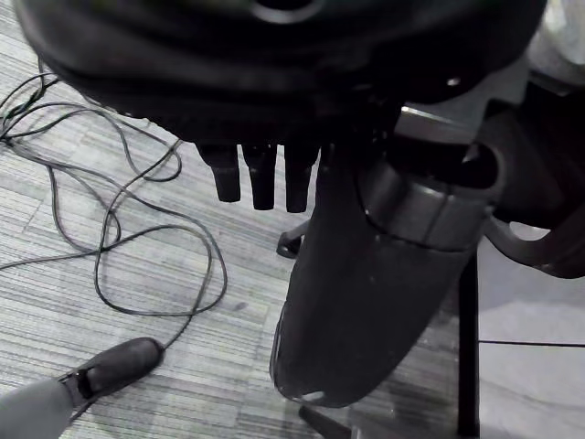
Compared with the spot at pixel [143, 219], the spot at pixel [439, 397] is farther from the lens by 13.2 centimetres.
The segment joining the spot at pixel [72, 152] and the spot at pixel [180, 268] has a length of 33.3 centimetres.
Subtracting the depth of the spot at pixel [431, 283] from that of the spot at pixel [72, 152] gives 51.8 centimetres.
